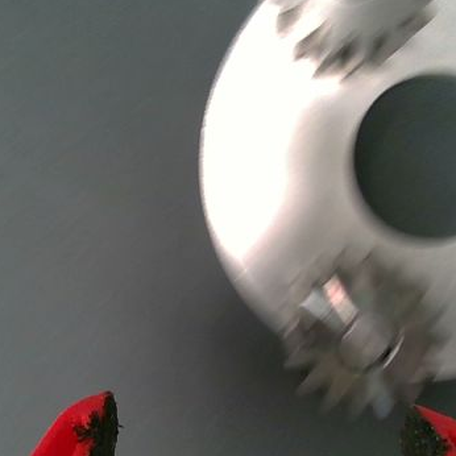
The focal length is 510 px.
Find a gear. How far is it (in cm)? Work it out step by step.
Pixel: (349, 20)
Edges: (278, 24), (425, 24)
Apparent size = 425 - 278 = 147 px
Actual size: about 3.9 cm
Distance = focal length * actual size / apparent size = 510 * 3.9 / 147 = 13.5 cm
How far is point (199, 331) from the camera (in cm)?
16.3
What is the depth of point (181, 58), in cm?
14.4
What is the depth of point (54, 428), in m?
0.08
